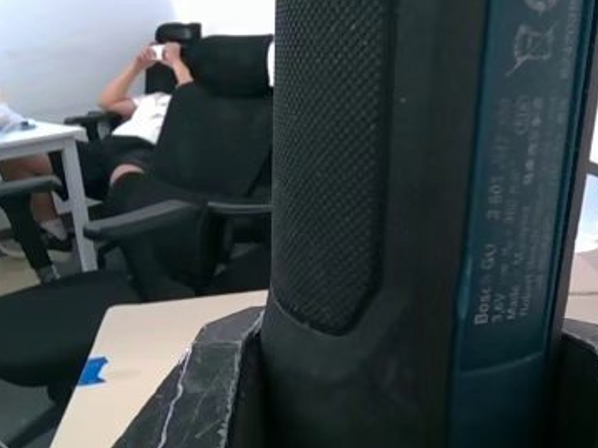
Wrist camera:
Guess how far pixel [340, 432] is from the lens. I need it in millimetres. I'd estimate 70 millimetres.
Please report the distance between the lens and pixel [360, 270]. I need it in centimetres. Close to 6.4 centimetres.
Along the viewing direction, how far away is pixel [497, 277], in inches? The depth is 2.5 inches.
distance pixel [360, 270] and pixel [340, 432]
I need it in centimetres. Around 1.9 centimetres, point to point.
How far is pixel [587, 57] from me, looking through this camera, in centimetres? About 6.2 centimetres from the camera.
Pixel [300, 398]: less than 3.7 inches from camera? Yes
